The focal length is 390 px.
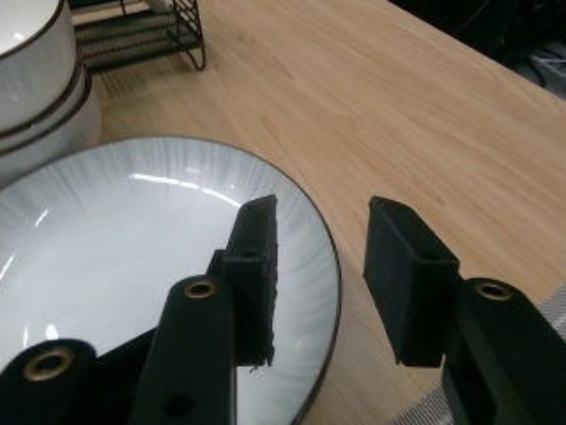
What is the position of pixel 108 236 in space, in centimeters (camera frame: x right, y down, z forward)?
(-9.8, 1.4, 21.7)

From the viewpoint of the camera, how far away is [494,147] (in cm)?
29.7

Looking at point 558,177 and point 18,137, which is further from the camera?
point 558,177

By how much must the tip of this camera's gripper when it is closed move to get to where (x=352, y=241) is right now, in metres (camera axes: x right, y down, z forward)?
(0.034, 0.012, 0.124)

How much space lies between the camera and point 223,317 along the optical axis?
2.53 inches

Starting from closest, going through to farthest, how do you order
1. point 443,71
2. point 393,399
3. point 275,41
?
point 393,399 → point 443,71 → point 275,41

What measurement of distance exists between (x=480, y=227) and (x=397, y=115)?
120mm

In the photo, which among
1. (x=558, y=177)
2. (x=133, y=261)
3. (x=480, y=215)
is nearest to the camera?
(x=133, y=261)

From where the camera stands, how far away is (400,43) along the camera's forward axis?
0.399m

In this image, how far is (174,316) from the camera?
6.4 cm

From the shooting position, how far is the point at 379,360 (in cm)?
19.1

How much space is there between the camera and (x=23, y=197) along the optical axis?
0.200 m

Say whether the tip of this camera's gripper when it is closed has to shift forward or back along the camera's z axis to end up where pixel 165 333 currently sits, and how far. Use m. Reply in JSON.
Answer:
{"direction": "back", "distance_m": 0.052}

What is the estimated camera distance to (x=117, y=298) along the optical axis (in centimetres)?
19.7

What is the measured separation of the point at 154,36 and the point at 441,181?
0.900ft

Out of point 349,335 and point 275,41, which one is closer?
point 349,335

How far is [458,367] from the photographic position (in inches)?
2.85

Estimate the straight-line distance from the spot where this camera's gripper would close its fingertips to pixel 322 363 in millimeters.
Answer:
65

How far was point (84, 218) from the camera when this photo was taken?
0.216 meters

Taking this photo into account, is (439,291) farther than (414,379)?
No

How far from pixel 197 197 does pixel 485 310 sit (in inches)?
7.32

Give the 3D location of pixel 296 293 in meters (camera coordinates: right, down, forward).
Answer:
(0.006, 0.039, 0.187)

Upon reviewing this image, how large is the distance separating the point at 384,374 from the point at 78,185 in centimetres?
19.1

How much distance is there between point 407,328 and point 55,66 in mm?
195

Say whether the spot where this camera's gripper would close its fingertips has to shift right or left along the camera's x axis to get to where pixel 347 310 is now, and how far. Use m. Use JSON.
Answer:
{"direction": "right", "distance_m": 0.026}

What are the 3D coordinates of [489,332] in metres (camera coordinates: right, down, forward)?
(0.033, 0.019, 0.060)
